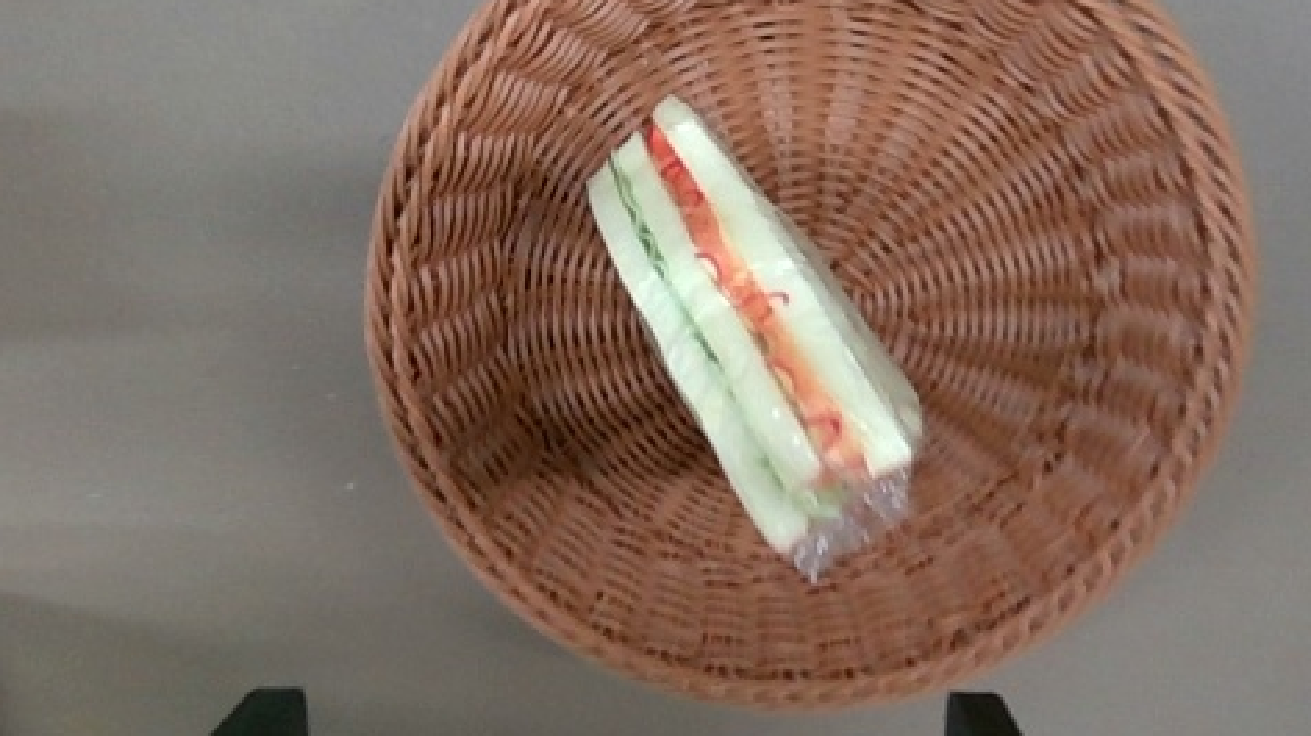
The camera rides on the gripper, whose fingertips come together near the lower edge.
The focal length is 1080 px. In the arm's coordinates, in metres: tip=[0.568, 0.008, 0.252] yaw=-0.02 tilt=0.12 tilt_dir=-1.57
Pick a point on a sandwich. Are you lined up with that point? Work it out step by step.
Sandwich: pixel (748, 337)
Spot straight below the gripper: (669, 378)
Offset right in the image ≈ 0.024 m
Offset up in the image ≈ 0.014 m
Image right, in the arm's axes = (cos(yaw), sin(yaw)) = (cos(-0.02), sin(-0.02)) = (1.000, -0.020)
Image up, in the arm's axes = (-sin(yaw), cos(yaw)) = (0.020, 1.000)
Move = offset right * image right + offset up * image up = 0.024 * (1.000, -0.020) + 0.014 * (0.020, 1.000) = (0.024, 0.014) m
Target = tip + move = (0.568, 0.008) + (0.024, 0.014) = (0.592, 0.022) m
Length of the move = sqrt(0.024^2 + 0.014^2) = 0.028 m
Lined up (within 0.02 m)? 0.028 >= 0.02, so no
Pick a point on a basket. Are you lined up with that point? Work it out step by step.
Basket: pixel (1040, 237)
Spot straight below the gripper: (669, 378)
Offset right in the image ≈ 0.132 m
Offset up in the image ≈ 0.028 m
Image right, in the arm's axes = (cos(yaw), sin(yaw)) = (cos(-0.02), sin(-0.02)) = (1.000, -0.020)
Image up, in the arm's axes = (-sin(yaw), cos(yaw)) = (0.020, 1.000)
Move = offset right * image right + offset up * image up = 0.132 * (1.000, -0.020) + 0.028 * (0.020, 1.000) = (0.133, 0.025) m
Target = tip + move = (0.568, 0.008) + (0.133, 0.025) = (0.701, 0.033) m
Length of the move = sqrt(0.133^2 + 0.025^2) = 0.135 m
Lined up (within 0.02 m)? 0.135 >= 0.02, so no
